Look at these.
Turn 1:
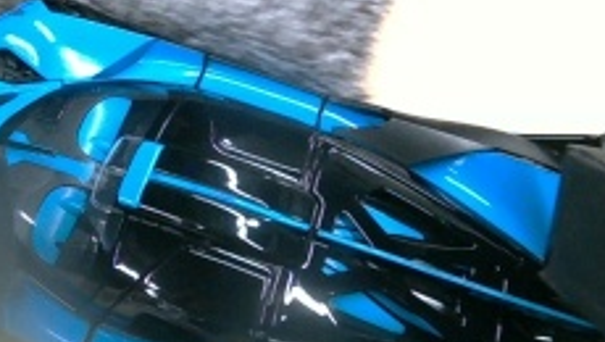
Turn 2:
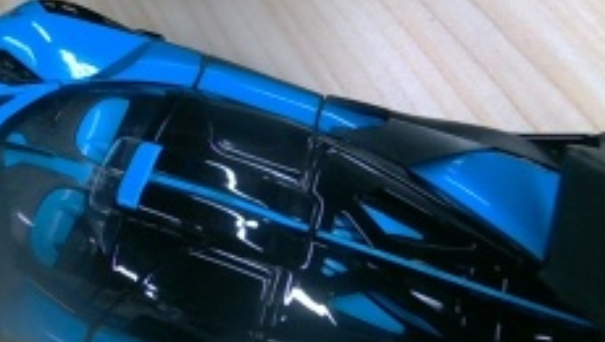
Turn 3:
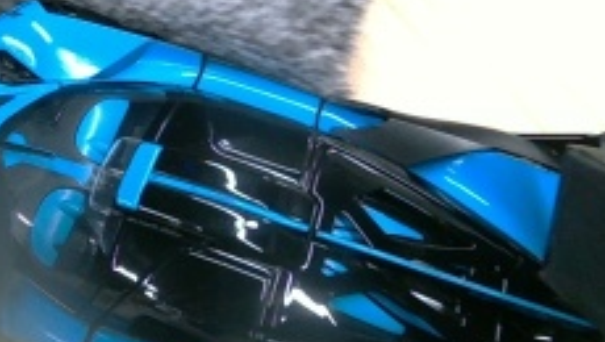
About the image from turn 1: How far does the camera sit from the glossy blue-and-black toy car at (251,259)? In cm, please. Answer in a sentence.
I'd say 9.2 cm.

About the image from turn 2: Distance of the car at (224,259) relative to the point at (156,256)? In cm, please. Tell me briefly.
1.1 cm

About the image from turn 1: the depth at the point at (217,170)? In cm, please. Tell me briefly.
About 8.9 cm.

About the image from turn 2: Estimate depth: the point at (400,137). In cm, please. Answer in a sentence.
The depth is 10.5 cm.

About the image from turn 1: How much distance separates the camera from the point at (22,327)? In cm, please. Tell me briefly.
8.0 cm or so.

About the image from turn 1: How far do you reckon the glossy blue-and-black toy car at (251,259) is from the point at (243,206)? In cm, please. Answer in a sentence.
That's roughly 0.9 cm.

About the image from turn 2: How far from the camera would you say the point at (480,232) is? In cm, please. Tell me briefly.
Estimated at 9.8 cm.

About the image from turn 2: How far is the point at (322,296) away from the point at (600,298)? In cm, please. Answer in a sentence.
It comes to 3.7 cm.

